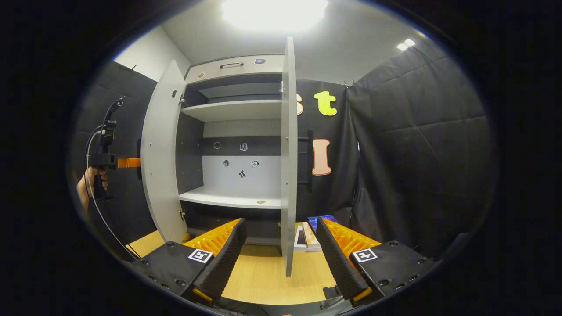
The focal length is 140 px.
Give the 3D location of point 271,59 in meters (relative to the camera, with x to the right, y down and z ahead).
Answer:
(-0.046, -0.517, 0.478)

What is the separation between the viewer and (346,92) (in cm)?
106.3

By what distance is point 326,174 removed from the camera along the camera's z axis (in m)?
1.075

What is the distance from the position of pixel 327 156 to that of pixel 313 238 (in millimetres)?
697

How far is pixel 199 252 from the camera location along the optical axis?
0.062m

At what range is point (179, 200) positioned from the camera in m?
0.487

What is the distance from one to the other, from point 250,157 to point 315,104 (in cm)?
77.3

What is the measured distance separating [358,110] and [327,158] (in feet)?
1.684

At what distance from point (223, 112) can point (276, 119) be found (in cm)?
29.0

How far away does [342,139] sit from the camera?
1073mm

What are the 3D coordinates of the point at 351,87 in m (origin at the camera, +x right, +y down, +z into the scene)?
(0.607, -0.726, 0.976)

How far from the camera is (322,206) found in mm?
1074

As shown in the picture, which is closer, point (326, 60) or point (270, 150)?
point (270, 150)

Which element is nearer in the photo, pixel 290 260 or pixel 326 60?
pixel 290 260

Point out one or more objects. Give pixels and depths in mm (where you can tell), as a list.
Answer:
- worktop [263,276]
- shoe cabinet [237,131]: 752 mm

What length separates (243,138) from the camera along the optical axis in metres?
0.759

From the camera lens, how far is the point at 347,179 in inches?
40.89

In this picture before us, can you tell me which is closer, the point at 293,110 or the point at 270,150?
the point at 293,110
